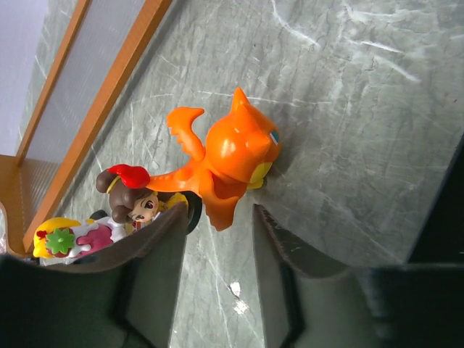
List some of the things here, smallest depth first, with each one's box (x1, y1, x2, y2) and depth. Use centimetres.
- black object: [409, 136, 464, 263], 11.2 cm
- orange dragon toy: [108, 88, 281, 231], 13.9 cm
- brown-haired doll figurine: [96, 170, 188, 230], 17.4 cm
- yellow and pink toy figurine: [33, 217, 127, 259], 19.6 cm
- wooden frame: [7, 0, 173, 257], 23.3 cm
- black object: [89, 210, 108, 220], 29.5 cm

